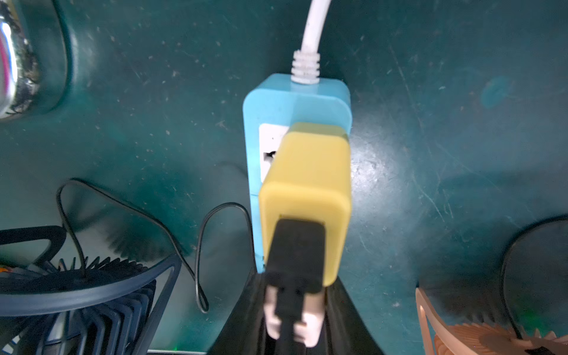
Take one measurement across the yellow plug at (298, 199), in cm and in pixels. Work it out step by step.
Actual size ~ 2.7 cm
Edge pixels: (260, 191), (351, 210)
Size in pixels = sqrt((351 - 260)**2 + (210 - 191)**2) = 93 px
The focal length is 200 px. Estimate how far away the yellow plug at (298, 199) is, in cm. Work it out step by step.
Depth = focal length * actual size / size in pixels = 200 * 2.7 / 93 = 5.8 cm
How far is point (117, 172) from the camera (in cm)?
16.7
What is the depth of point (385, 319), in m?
0.22
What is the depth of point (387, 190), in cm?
14.0
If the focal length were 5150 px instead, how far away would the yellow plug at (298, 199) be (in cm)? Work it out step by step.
Depth = focal length * actual size / size in pixels = 5150 * 2.7 / 93 = 149.5 cm
